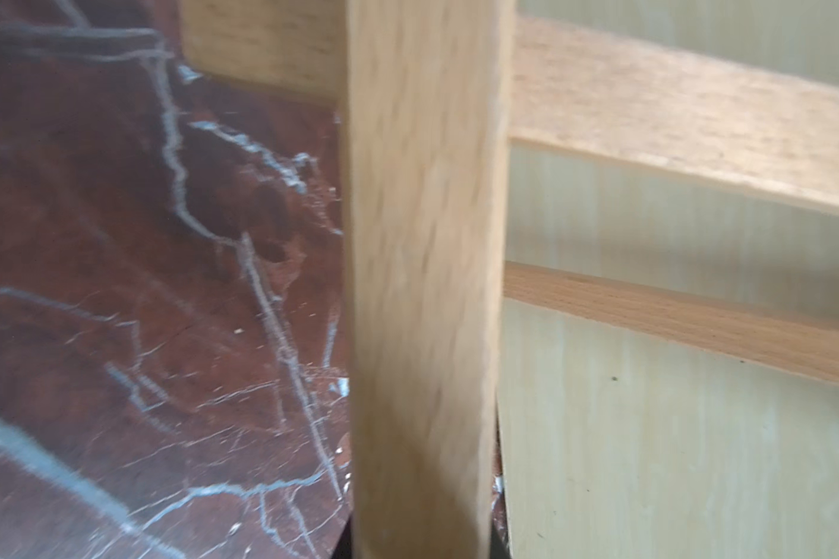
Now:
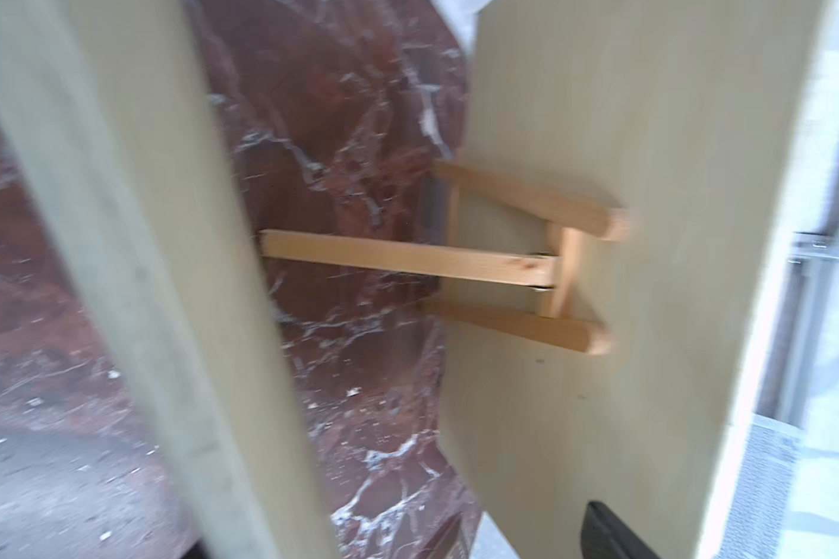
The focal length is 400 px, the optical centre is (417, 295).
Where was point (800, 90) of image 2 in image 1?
out of view
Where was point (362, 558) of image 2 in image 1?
out of view
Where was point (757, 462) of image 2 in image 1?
out of view
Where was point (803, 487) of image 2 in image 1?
out of view
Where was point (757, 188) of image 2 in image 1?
out of view
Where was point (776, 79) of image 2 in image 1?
out of view
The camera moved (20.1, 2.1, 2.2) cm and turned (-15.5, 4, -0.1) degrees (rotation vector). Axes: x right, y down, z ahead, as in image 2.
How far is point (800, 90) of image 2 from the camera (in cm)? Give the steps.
Match in image 1: out of view, so can't triangulate
Depth by eye ≈ 16.5 cm
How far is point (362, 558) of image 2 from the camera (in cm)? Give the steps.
Match in image 1: out of view, so can't triangulate
Depth by eye ≈ 50.3 cm
